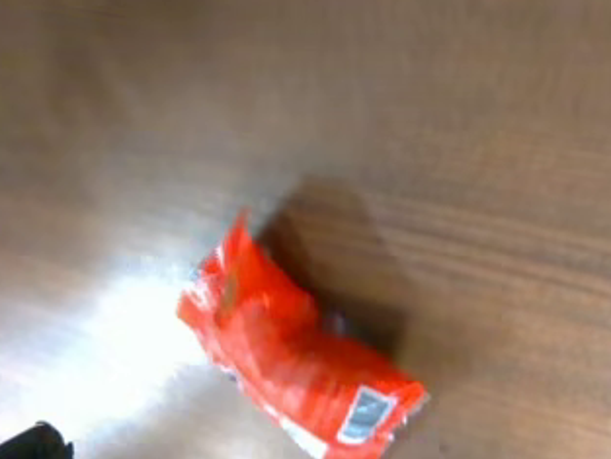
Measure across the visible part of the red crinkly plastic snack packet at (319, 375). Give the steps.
True size: about 14.8 cm
Edge pixels: (203, 264), (389, 442)
Size in pixels = sqrt((389 - 203)^2 + (442 - 264)^2) = 257 px
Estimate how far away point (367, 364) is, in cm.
33.5
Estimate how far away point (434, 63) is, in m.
0.323
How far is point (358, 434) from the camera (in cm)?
34.1
